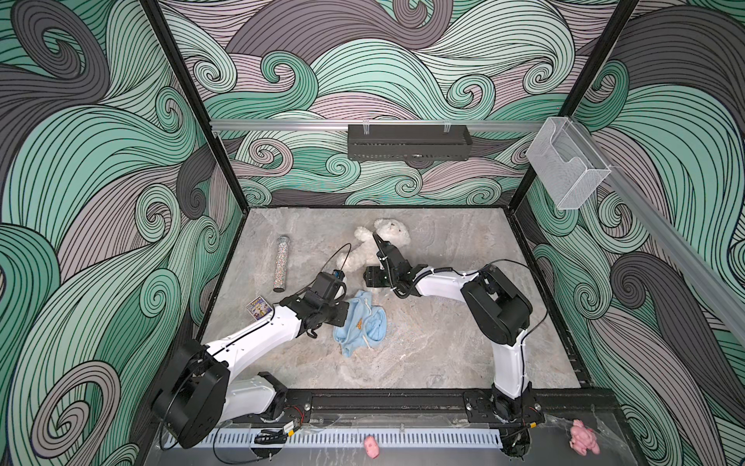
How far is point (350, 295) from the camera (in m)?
0.960
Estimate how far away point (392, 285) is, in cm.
76.3
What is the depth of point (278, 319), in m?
0.556
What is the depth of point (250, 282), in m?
0.994
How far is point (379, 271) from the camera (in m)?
0.888
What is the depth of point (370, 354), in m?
0.836
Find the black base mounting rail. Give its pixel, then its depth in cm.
(593, 407), 74.9 cm
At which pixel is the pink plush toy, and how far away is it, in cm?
(583, 439), 67.4 cm
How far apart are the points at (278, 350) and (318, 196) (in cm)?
64.1
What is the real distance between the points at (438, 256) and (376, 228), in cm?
25.8
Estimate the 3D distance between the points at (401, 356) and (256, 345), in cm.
48.4
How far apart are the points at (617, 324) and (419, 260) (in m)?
0.582
